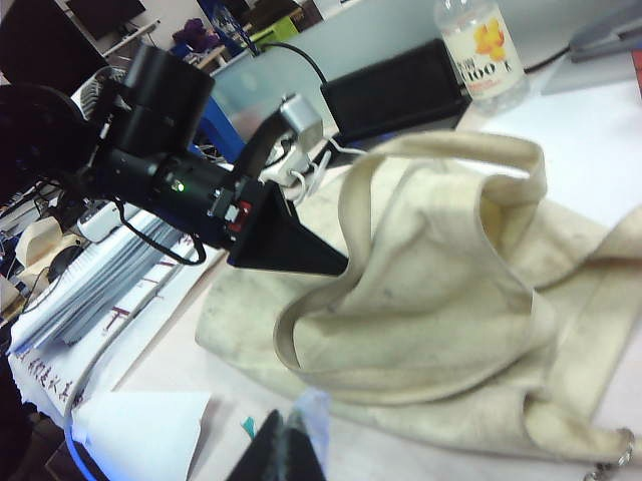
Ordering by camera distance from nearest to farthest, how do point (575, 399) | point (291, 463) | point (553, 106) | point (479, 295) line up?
1. point (291, 463)
2. point (575, 399)
3. point (479, 295)
4. point (553, 106)

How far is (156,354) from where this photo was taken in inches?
22.14

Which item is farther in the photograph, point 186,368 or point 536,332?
point 186,368

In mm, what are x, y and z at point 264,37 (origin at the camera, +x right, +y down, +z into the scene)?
(-143, -462, 1050)

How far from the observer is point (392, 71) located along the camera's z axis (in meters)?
0.660

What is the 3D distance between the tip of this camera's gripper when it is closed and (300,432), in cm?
0.9

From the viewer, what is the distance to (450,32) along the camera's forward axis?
0.508 m

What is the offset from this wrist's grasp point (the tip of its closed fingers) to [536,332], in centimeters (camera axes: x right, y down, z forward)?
(12.7, 1.5, 16.3)

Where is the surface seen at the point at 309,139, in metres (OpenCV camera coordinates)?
(-0.013, -0.076, 0.349)

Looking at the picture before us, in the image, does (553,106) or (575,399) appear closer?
(575,399)

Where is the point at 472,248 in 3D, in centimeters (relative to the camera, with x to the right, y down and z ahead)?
(8.1, 0.5, 25.3)

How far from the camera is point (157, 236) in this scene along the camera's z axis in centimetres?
73.1

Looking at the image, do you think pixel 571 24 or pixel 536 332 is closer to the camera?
pixel 536 332

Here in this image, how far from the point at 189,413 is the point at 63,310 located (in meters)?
0.351

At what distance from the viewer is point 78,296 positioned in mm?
681

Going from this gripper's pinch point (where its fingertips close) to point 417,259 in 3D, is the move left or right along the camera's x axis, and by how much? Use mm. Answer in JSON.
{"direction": "right", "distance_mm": 67}

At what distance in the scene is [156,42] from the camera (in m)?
4.373

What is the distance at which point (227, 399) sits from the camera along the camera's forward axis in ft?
1.398

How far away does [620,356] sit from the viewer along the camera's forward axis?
0.261 meters

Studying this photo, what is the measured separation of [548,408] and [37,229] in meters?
1.256

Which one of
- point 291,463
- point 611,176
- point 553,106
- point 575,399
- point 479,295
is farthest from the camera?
point 553,106

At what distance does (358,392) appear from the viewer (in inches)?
12.85

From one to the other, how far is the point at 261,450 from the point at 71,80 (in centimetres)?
158.5

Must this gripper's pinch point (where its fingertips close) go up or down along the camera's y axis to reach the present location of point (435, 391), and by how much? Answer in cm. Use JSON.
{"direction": "down", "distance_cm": 6.0}

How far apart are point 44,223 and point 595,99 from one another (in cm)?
123.8

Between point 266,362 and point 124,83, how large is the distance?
256mm

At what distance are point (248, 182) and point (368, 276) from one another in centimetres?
10.1
